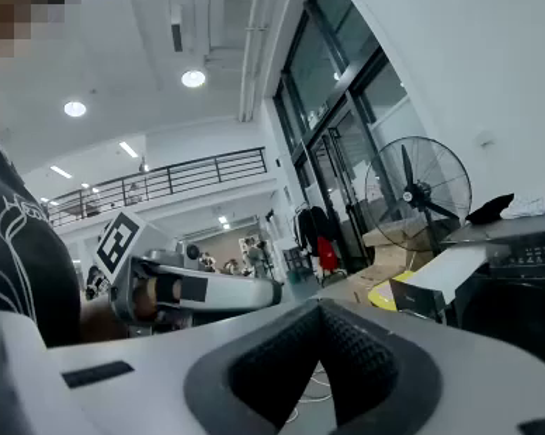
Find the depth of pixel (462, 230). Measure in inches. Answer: Around 25.5 in.
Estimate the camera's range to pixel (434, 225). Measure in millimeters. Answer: Around 1194 mm.
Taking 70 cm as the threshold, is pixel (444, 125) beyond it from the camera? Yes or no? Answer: Yes.
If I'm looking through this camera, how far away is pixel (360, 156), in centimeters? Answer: Around 266.8 cm.
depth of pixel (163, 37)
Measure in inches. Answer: Around 126.6 in.
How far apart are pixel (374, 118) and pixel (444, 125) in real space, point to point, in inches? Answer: Around 50.9 in.
